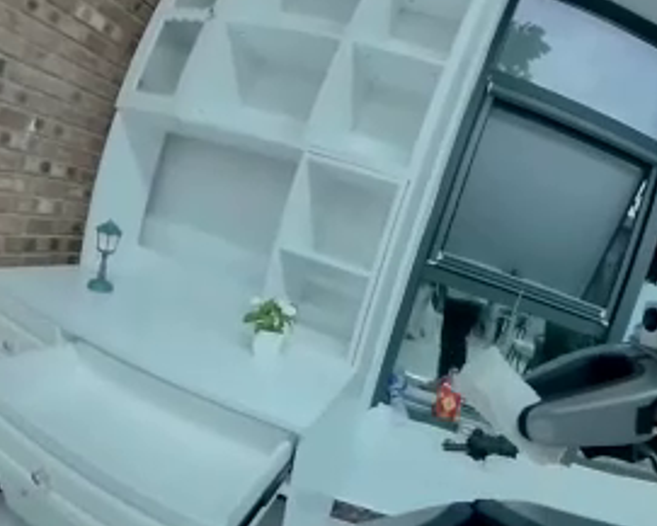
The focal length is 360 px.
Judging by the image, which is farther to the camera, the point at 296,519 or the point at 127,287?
the point at 127,287

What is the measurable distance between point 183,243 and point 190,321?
53.3 cm

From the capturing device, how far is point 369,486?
1.248 meters

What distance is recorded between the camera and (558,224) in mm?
1433

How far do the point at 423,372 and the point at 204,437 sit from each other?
1.168 m

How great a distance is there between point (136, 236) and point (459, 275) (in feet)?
4.217

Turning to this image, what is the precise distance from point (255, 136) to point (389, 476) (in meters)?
1.227

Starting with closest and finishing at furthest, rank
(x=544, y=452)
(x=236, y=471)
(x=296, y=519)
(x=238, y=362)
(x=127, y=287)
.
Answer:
(x=544, y=452)
(x=236, y=471)
(x=296, y=519)
(x=238, y=362)
(x=127, y=287)

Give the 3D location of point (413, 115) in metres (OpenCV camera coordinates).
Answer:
(0.249, -0.483, 1.151)

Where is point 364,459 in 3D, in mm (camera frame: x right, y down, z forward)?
(101, 732, 1262)

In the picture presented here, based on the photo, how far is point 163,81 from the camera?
1.262 meters

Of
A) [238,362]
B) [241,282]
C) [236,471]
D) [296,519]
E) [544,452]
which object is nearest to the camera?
[544,452]

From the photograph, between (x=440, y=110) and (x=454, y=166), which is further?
(x=454, y=166)

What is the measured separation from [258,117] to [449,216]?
83.6cm

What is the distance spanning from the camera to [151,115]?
1.179 m

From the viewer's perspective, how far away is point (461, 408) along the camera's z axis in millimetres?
1486

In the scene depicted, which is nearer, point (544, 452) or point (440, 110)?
point (544, 452)

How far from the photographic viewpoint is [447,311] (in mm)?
1582

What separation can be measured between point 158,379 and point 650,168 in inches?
77.07

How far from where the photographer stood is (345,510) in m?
1.277

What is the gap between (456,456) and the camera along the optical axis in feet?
4.170

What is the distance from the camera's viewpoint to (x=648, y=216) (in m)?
1.192

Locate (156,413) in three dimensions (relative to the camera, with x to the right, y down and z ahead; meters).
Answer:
(-0.376, 0.296, 0.749)
